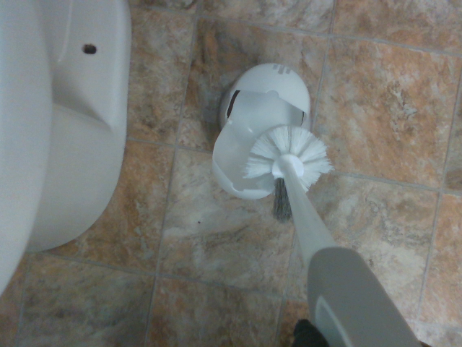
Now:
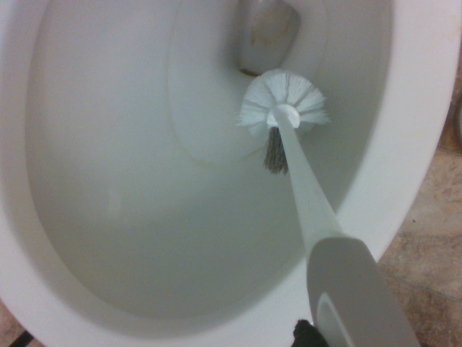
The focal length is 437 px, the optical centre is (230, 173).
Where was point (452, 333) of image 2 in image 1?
[251, 323]
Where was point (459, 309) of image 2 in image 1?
[253, 298]
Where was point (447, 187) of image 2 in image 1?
[223, 186]
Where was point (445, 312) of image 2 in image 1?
[241, 304]
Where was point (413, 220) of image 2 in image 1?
[199, 222]
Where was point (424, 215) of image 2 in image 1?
[208, 215]
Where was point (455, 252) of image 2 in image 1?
[239, 245]
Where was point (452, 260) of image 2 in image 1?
[238, 253]
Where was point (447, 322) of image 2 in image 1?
[245, 313]
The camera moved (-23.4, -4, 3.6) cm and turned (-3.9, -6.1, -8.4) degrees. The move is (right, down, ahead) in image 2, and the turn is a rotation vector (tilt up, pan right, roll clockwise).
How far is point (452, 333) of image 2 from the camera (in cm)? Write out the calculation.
Same point in image 1: (251, 323)
Lens distortion: small
With the camera's turn undone = (251, 323) rotated by (3.9, 6.1, 8.4) degrees = (277, 296)
Parallax in x = 277 - 452 = -175 px
Pixels from centre = 277 - 230 = 47 px
Depth = (focal length · move right - pixels from centre · move ahead) / parallax = (437 · (-23.4) - 47 · 3.6) / (-175) = (-10225.8 - 169.2) / (-175) = -10395 / (-175) = 59.4 cm
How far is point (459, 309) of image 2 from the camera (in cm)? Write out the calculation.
Same point in image 1: (253, 298)
Lens distortion: small
With the camera's turn undone = (253, 298) rotated by (3.9, 6.1, 8.4) degrees = (283, 273)
Parallax in x = 283 - 459 = -176 px
Pixels from centre = 283 - 230 = 53 px
Depth = (focal length · move right - pixels from centre · move ahead) / parallax = (437 · (-23.4) - 53 · 3.6) / (-176) = (-10225.8 - 190.8) / (-176) = -10416.6 / (-176) = 59.2 cm
